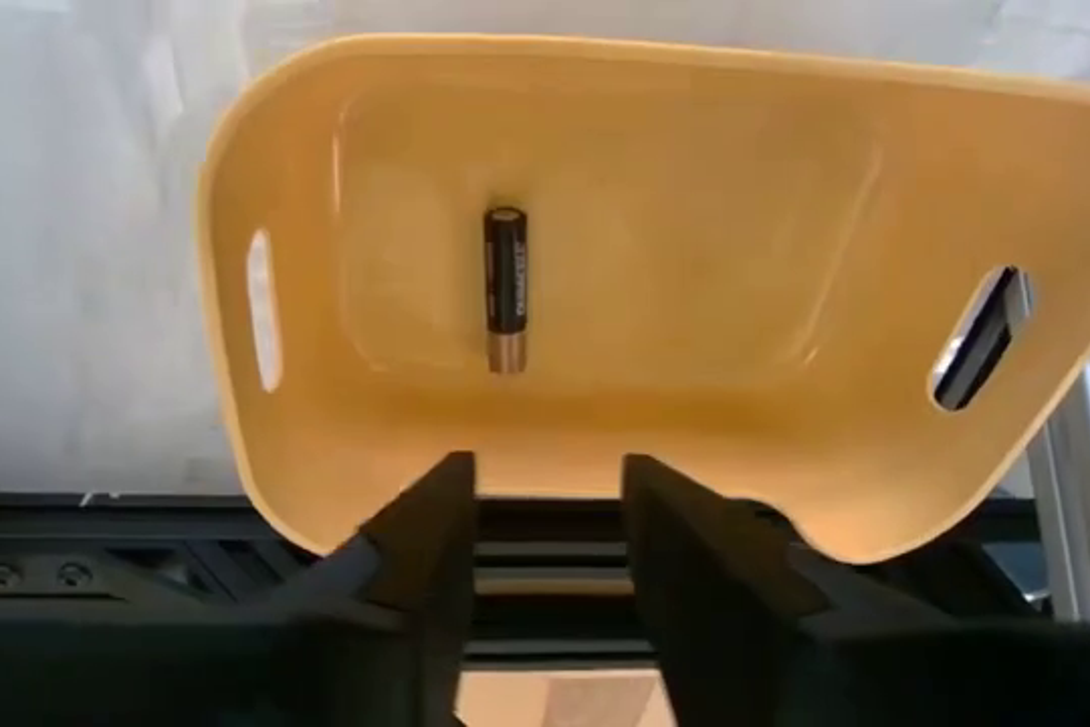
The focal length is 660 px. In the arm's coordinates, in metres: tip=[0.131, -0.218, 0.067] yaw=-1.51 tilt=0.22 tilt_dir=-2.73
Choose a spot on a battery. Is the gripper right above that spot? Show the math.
Battery: at (507, 291)
Where the gripper would land: (488, 300)
Offset right in the picture ≈ 0.005 m
Offset up in the picture ≈ 0.003 m
Picture right, in the arm's axes = (cos(yaw), sin(yaw)) = (cos(-1.51), sin(-1.51)) = (0.061, -0.998)
Picture up, in the arm's axes = (-sin(yaw), cos(yaw)) = (0.998, 0.061)
Move = offset right × picture right + offset up × picture up = 0.005 × (0.061, -0.998) + 0.003 × (0.998, 0.061) = (0.003, -0.005) m
Target = tip + move = (0.131, -0.218) + (0.003, -0.005) = (0.134, -0.223) m
Distance to move = √(0.003² + (-0.005)²) = 0.006 m
Lined up (within 0.02 m)? 0.006 < 0.02, so yes
